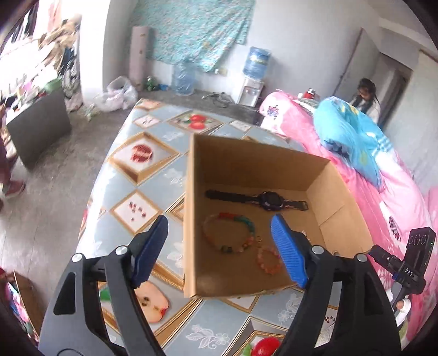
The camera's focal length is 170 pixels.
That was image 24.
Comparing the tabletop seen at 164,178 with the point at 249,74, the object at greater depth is the point at 249,74.
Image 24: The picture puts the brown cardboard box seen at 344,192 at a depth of 265mm.
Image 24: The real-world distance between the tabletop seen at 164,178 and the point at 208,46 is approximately 1862mm.
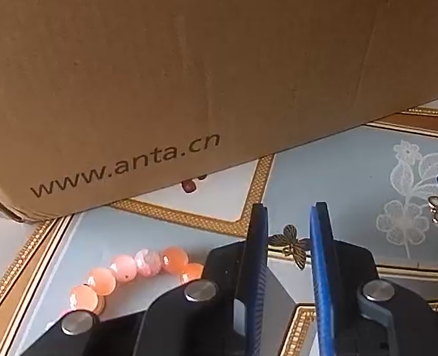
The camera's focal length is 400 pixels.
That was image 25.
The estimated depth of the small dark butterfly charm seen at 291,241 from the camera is 144mm.
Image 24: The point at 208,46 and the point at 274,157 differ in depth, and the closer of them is the point at 274,157.
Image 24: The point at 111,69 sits 1153mm from the camera.
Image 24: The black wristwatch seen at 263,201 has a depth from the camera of 321mm.
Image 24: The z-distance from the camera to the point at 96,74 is 1021mm.
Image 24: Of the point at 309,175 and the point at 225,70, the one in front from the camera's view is the point at 309,175.
